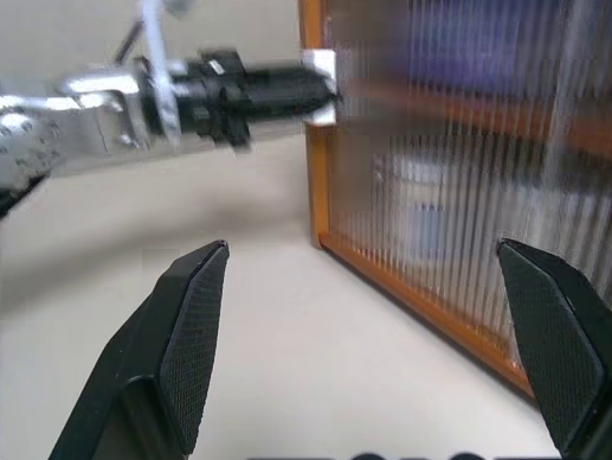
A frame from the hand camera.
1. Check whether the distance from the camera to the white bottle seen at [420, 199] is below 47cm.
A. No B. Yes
B
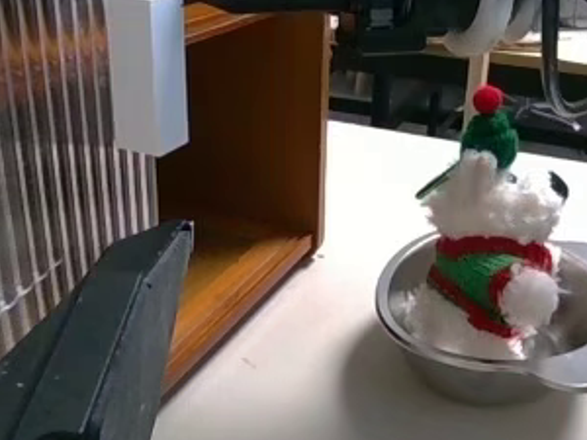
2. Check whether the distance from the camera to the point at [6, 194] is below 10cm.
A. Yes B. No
B
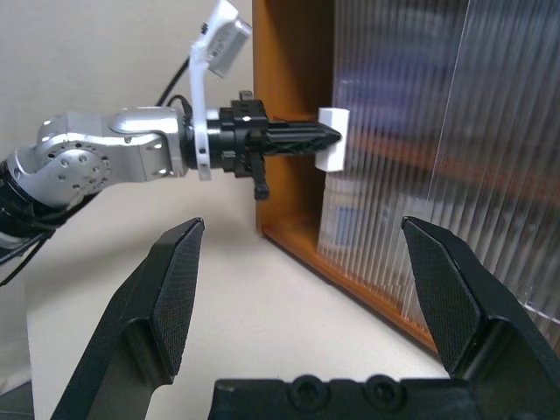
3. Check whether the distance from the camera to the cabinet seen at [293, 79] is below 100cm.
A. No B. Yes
B
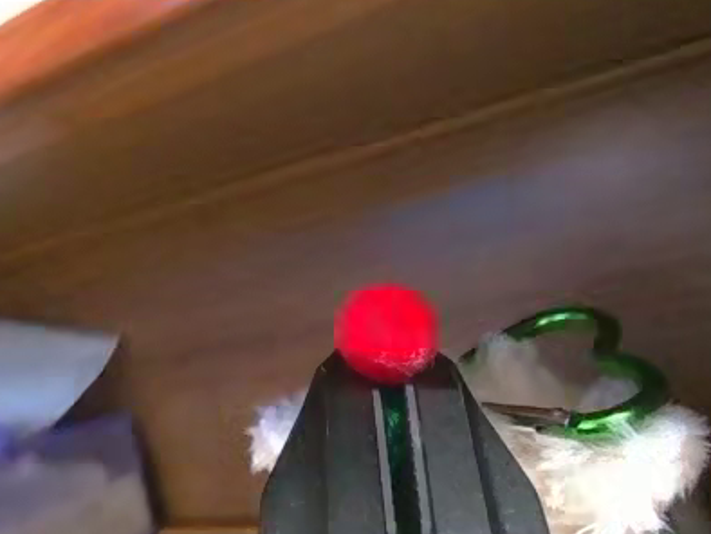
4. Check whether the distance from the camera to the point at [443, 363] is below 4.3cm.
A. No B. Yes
A
